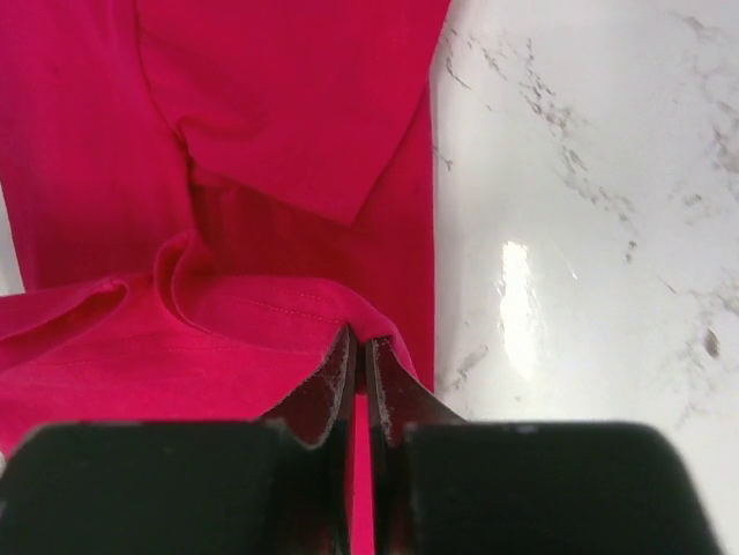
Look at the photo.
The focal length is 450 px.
Q1. Estimate the distance between the camera and point 672,50. Use a full sentence.
A1. Judging by eye, point 672,50 is 17.0 centimeters from the camera.

Q2. does the camera sit more than 40 centimeters from point 231,54
Write 1 for yes and 0 for no.
A2. 0

Q3. If I'm looking through this camera, how far away is point 478,364? Use a full sentence.
A3. Measured from the camera, point 478,364 is 21.5 centimeters away.

Q4. What's the camera depth reading for point 107,350? Use a full sentence.
A4. The camera is separated from point 107,350 by 19.0 centimeters.

Q5. Point 131,385 from point 425,289, distance? Use a full sentence.
A5. A string stretched from point 131,385 to point 425,289 would measure 13.5 centimeters.

